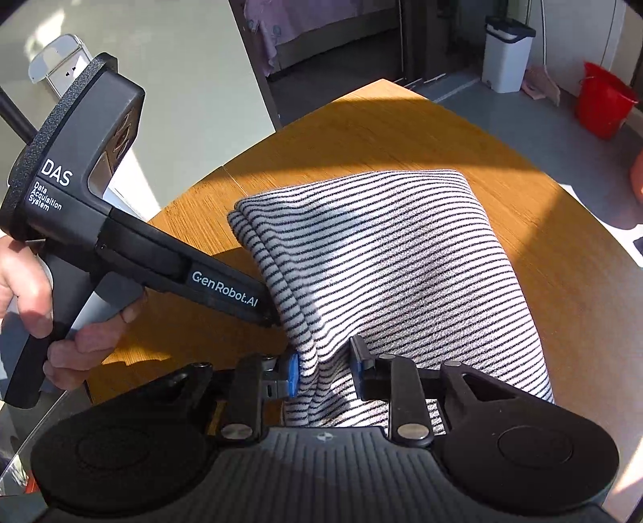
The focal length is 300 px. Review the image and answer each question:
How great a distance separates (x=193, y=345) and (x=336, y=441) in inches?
8.59

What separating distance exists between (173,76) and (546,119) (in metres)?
1.50

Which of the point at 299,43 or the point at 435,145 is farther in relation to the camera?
the point at 299,43

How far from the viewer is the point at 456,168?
277 mm

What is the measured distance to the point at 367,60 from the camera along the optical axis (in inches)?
49.53

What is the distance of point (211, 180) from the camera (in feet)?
1.07

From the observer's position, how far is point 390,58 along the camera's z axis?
124.6 cm

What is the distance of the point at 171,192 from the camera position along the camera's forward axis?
0.67 meters

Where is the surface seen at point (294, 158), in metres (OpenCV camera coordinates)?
(-0.033, -0.127, 0.317)

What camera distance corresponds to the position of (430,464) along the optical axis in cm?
4.7

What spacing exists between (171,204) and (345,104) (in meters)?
0.25

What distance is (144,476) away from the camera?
40 mm

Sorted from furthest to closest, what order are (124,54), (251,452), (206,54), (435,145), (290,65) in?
(290,65) → (206,54) → (124,54) → (435,145) → (251,452)

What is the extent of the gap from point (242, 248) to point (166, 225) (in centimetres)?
11.4

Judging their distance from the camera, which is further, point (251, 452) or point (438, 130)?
point (438, 130)

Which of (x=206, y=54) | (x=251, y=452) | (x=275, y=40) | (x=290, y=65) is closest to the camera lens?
(x=251, y=452)

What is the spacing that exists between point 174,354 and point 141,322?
0.06 metres

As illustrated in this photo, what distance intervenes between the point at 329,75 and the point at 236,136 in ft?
2.80

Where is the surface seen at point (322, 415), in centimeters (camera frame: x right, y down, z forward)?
(-0.1, 6.8, 13.2)

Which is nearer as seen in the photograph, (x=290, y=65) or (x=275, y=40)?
(x=275, y=40)

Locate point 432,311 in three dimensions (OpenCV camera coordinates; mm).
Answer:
(52, 18, 137)

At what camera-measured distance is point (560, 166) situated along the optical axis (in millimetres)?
865

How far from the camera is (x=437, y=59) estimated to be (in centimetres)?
104.1
